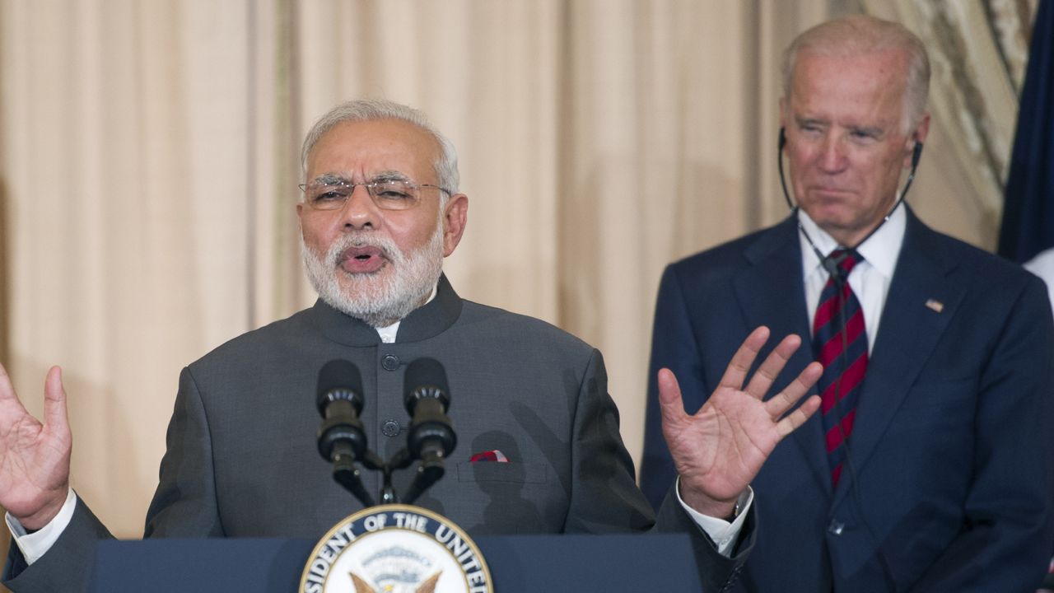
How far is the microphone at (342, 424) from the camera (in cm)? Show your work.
Edges: (343, 359), (356, 499)
Physical span parallel to the image plane ≈ 12.4 cm
Span in pixels = √((356 - 343)² + (499 - 359)²) = 141 px
Focal length ≈ 4220 px
Depth = focal length · physical span / span in pixels = 4220 · 12.4 / 141 = 371.1 cm
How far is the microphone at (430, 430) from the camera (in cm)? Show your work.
Edges: (420, 358), (419, 498)
Physical span parallel to the image plane ≈ 12.4 cm
Span in pixels = √((420 - 419)² + (498 - 358)²) = 140 px
Depth = focal length · physical span / span in pixels = 4220 · 12.4 / 140 = 373.8 cm
